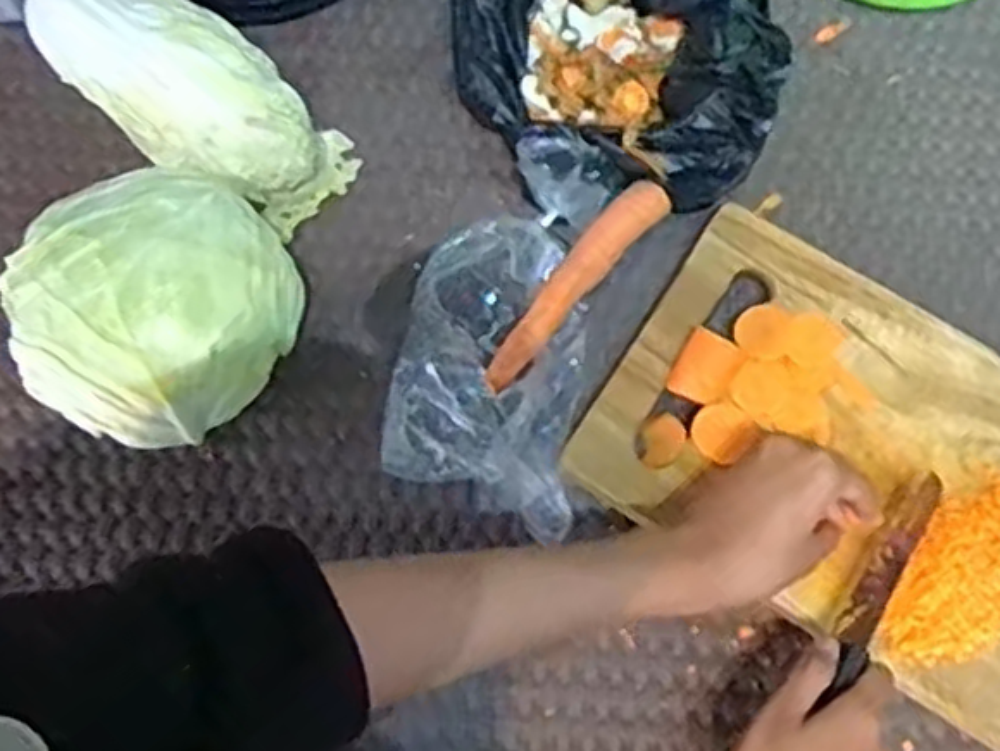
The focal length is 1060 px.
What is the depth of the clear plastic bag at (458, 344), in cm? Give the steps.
Endpoints: (537, 222), (529, 535)
True size ≈ 17.9 cm
Size in the image = √((537 - 529)² + (535 - 222)²) = 313 px
Distance from the camera = focal length · true size / size in the image = 1060 · 17.9 / 313 = 60.6 cm
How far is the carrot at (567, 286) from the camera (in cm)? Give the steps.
Endpoints: (661, 185), (485, 374)
True size ≈ 15.5 cm
Size in the image = √((661 - 485)² + (374 - 185)²) = 258 px
Distance from the camera = focal length · true size / size in the image = 1060 · 15.5 / 258 = 63.7 cm
